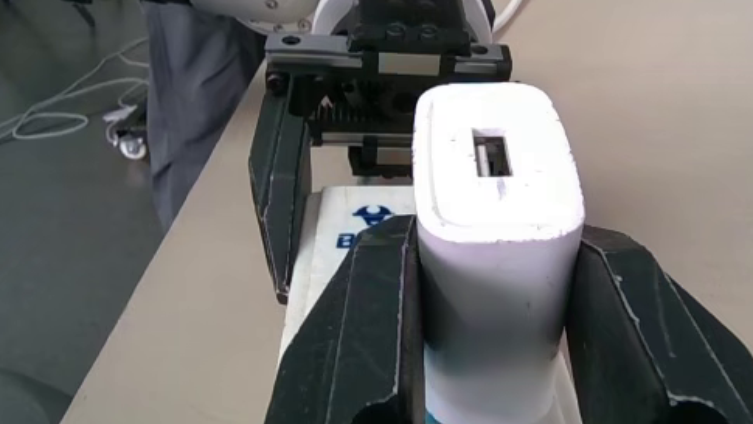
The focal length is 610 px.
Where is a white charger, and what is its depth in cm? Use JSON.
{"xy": [500, 207], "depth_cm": 8.2}
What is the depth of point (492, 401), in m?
0.100
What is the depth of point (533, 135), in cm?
9.5
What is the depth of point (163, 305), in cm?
18.2
